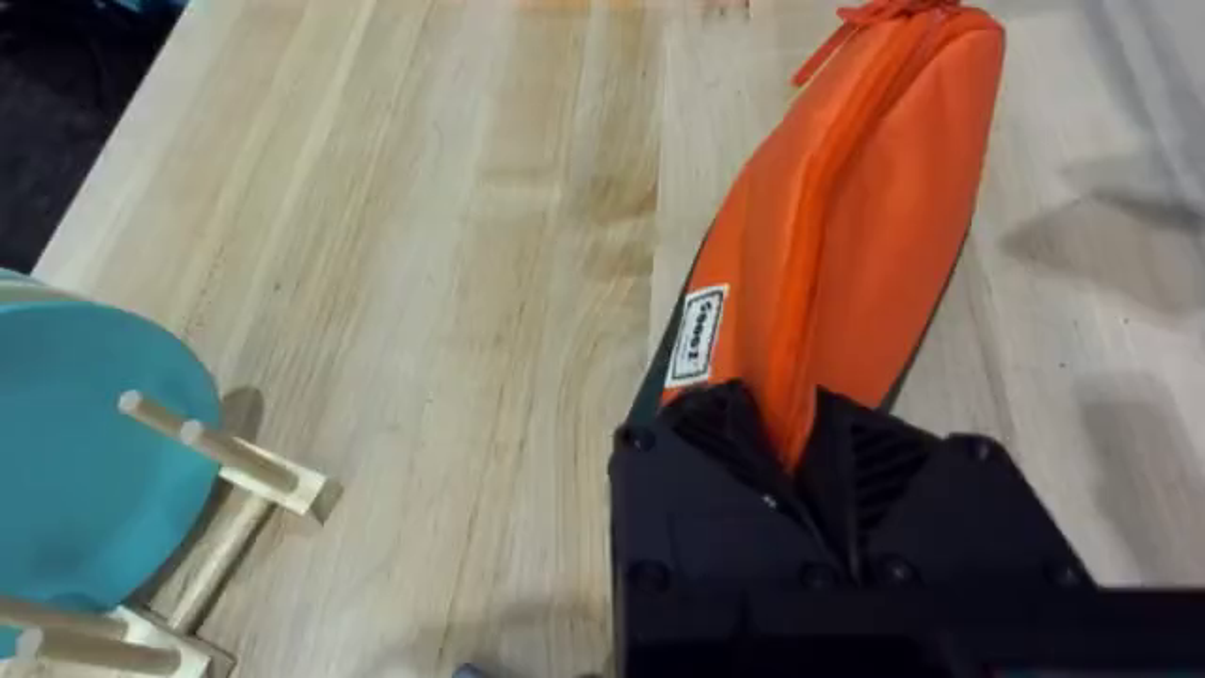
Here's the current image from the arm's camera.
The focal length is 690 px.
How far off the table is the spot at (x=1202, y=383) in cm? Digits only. 0.0
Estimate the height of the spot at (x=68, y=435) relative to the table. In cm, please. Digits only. 6.9
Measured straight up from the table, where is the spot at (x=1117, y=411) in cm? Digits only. 0.0
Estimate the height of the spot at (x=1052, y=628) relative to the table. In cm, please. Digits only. 15.9
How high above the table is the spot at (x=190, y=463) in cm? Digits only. 2.7
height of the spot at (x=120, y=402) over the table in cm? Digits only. 6.5
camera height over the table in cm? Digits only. 25.0
